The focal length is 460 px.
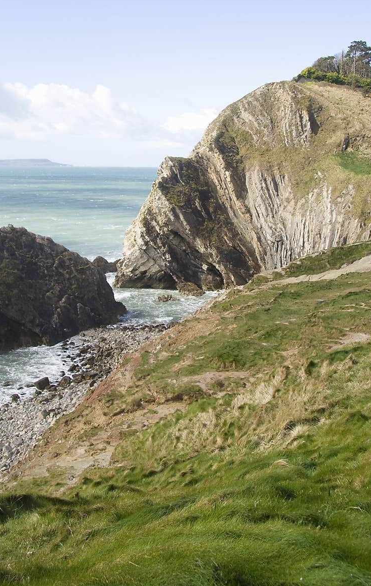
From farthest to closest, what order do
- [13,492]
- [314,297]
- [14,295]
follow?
[14,295] > [314,297] > [13,492]

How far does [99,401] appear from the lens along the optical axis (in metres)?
26.3

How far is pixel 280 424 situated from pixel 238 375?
8338 mm

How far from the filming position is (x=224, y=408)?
19873 mm

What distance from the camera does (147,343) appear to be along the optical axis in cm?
3559

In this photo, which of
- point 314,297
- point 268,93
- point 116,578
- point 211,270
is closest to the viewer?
point 116,578

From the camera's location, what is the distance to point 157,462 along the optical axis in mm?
17314

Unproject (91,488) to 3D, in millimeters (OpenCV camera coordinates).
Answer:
(-3242, 6755, 16205)

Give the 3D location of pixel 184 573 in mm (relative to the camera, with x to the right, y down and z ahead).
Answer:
(-13, 4288, 7243)

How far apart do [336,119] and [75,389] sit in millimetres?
57812

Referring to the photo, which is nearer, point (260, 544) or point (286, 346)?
point (260, 544)

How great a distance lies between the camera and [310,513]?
9049mm

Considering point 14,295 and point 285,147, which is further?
point 285,147

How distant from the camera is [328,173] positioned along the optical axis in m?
61.8

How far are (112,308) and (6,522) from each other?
3980 centimetres

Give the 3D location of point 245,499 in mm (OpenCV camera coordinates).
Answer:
(1254, 4322, 9883)

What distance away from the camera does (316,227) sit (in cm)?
5842

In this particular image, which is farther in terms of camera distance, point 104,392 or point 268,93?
point 268,93

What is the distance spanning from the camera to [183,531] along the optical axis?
897 centimetres

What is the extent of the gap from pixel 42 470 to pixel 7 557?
35.9 feet

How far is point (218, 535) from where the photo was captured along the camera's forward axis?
27.7 ft

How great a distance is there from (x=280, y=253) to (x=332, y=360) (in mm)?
42683

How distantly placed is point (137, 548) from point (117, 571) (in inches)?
39.6
